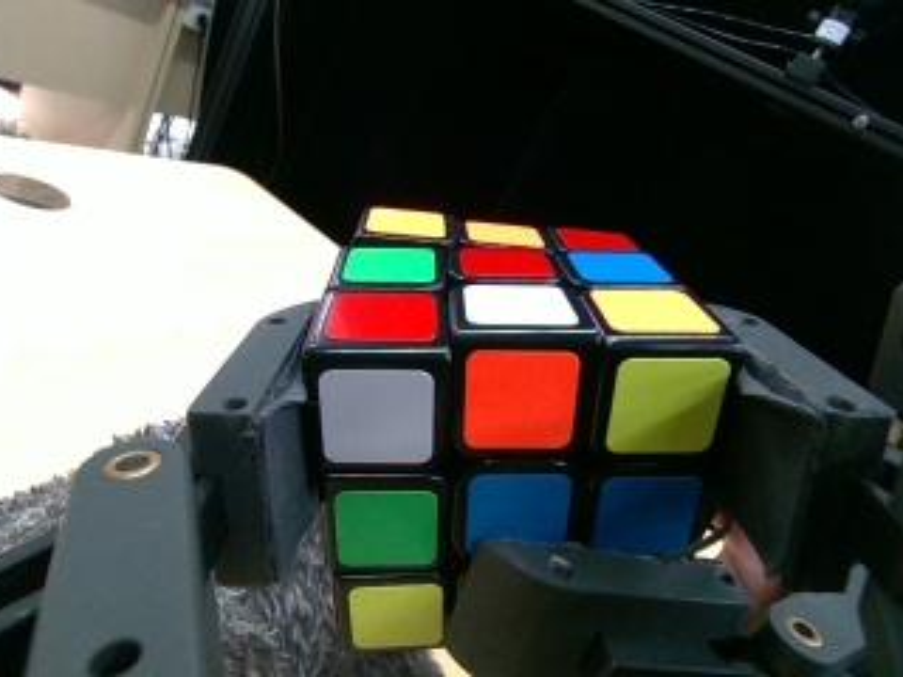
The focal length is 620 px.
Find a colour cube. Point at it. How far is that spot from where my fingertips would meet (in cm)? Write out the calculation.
Where the fingertips would meet: pixel (497, 349), depth ≈ 11.2 cm
Colour cube: pixel (520, 362), depth ≈ 8.0 cm
Forward = object depth - fingertip depth = 8.0 - 11.2 = -3.2 cm
Right of the fingertips ≈ 0.0 cm
Down from the fingertips ≈ 0.1 cm
Total distance = √(forward² + right² + down²) = √((-3.2)² + 0.0² + 0.1²) = 3.2 cm
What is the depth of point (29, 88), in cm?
185.3
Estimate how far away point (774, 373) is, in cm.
8.0
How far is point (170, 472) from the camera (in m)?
0.068
